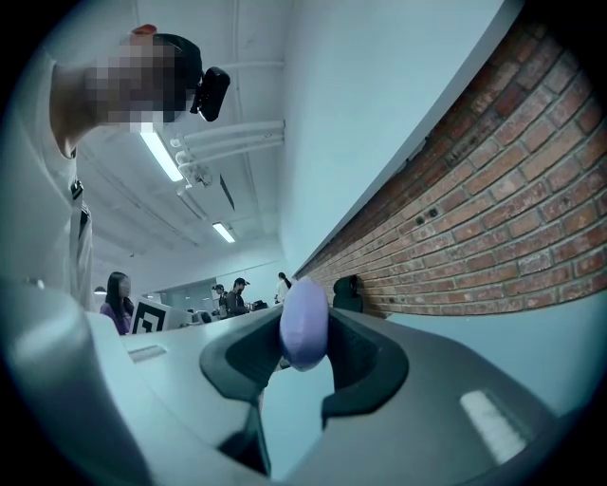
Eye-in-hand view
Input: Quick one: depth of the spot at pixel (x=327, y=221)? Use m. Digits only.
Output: 1.054
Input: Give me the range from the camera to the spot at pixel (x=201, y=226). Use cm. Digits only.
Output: 354.0
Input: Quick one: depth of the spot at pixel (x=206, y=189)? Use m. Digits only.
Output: 1.803
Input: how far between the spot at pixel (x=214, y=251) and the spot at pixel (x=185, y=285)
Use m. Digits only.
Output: 1.573
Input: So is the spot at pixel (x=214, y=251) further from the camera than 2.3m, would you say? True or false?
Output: true
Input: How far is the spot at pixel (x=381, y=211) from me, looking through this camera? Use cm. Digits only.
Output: 70.3
